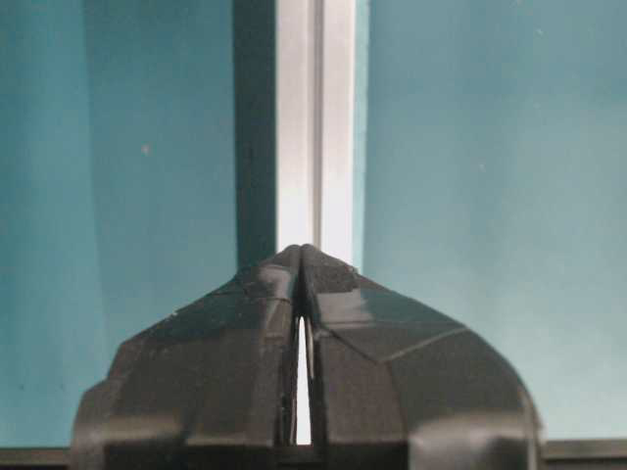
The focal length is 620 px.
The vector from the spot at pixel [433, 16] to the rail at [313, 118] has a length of 7.5 cm.
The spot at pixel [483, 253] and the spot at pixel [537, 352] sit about 6.2 cm from each other.
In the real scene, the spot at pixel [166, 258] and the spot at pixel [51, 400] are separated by 10.2 cm, point to point.
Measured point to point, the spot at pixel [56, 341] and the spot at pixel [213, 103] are 14.7 cm apart.
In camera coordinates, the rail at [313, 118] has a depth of 27.7 cm.
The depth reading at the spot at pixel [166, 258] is 31.3 cm.
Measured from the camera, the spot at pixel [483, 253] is 31.2 cm away.
